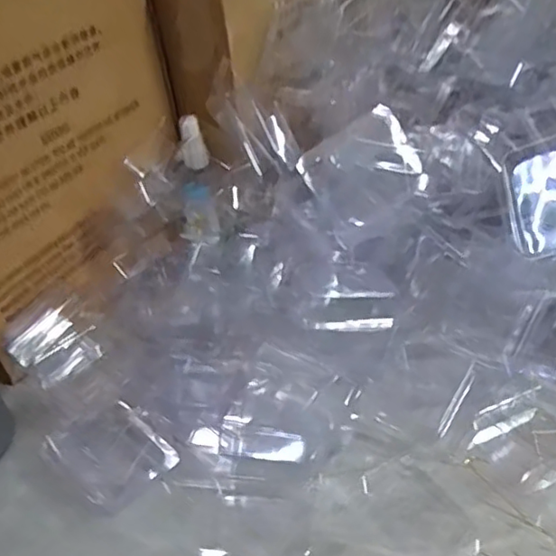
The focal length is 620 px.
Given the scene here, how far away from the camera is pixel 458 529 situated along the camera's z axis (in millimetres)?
394

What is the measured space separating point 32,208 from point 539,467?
451 millimetres

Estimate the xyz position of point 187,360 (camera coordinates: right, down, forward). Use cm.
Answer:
(-7.5, 7.1, 51.1)

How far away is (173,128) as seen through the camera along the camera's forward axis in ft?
2.130

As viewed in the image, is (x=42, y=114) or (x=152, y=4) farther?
(x=152, y=4)

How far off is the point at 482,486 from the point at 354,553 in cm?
10.8

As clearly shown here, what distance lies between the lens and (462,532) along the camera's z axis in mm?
392

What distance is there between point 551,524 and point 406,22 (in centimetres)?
43.6

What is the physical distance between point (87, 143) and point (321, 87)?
216mm

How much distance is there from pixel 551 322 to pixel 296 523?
25.4cm

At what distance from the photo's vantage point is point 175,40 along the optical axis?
2.023 ft

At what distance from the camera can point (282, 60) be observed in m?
0.629

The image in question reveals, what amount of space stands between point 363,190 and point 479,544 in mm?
292

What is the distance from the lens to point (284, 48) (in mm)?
632

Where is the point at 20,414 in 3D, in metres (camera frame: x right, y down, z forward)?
(-0.220, 0.119, 0.518)

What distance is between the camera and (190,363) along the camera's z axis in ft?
1.674

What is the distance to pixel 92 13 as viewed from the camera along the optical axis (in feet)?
1.818

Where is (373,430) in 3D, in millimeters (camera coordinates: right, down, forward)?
(74, 119, 467)

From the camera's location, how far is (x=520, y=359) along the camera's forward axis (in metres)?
0.473
